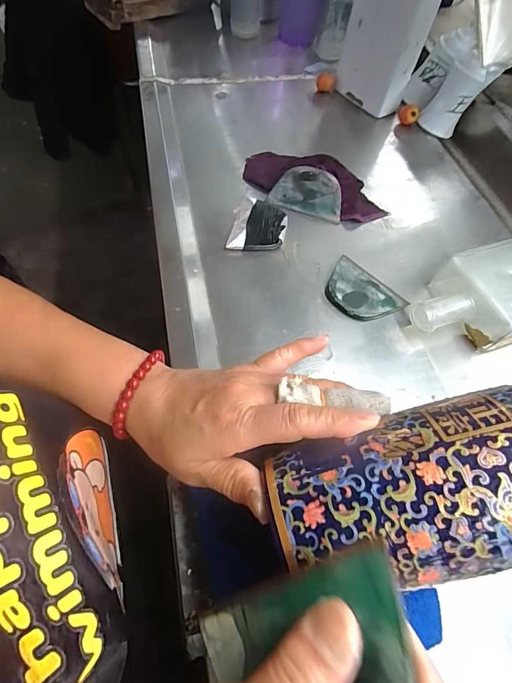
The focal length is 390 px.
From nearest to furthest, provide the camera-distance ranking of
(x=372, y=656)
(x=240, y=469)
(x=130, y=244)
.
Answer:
(x=372, y=656), (x=240, y=469), (x=130, y=244)

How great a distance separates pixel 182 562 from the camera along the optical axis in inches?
10.40

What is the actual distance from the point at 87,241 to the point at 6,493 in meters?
1.088

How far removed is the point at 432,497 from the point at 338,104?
0.610 meters

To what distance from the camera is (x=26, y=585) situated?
0.551 ft

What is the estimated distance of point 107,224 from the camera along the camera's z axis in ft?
3.803

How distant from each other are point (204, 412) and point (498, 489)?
0.494ft

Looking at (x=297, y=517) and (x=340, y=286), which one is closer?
(x=297, y=517)

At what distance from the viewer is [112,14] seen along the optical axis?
2.033 ft

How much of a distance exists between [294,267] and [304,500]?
0.874 ft

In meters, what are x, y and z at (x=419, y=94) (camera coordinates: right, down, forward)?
(0.253, -0.384, 0.580)

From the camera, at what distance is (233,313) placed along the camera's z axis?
1.249 feet

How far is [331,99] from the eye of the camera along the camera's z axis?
1.957 ft

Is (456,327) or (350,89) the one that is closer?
(456,327)

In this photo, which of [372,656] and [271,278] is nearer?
[372,656]

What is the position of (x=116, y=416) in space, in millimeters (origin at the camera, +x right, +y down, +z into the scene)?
(-92, 48, 255)

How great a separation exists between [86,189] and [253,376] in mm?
1377

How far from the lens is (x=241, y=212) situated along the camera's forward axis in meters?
0.438

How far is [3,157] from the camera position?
4.693ft

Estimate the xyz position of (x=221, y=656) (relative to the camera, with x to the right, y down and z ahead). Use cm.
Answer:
(-1.6, 13.9, 18.4)

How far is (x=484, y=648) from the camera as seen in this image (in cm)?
28.0

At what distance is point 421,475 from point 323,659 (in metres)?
0.087

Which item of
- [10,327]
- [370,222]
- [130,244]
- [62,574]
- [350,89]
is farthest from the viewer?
[130,244]
